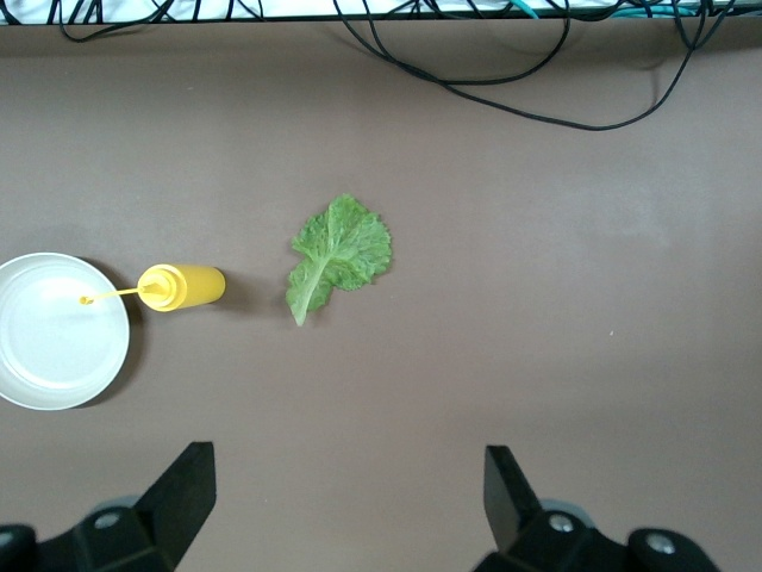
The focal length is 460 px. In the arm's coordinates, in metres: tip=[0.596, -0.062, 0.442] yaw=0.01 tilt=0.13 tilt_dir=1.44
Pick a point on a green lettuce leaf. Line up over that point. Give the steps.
Green lettuce leaf: pixel (345, 241)
Where the gripper would land: (367, 337)
Error right in the image ≈ -0.025 m
Error up in the image ≈ 0.124 m
Image right, in the arm's axes = (cos(yaw), sin(yaw)) = (cos(0.01), sin(0.01)) = (1.000, 0.010)
Image up, in the arm's axes = (-sin(yaw), cos(yaw)) = (-0.010, 1.000)
Move = error right · image right + error up · image up = -0.025 · (1.000, 0.010) + 0.124 · (-0.010, 1.000) = (-0.026, 0.124) m
Goal = tip + move = (0.596, -0.062) + (-0.026, 0.124) = (0.570, 0.062) m
Length of the move = √((-0.026)² + 0.124²) = 0.127 m
Lined up to begin with (within 0.02 m)? 0.127 ≥ 0.02, so no
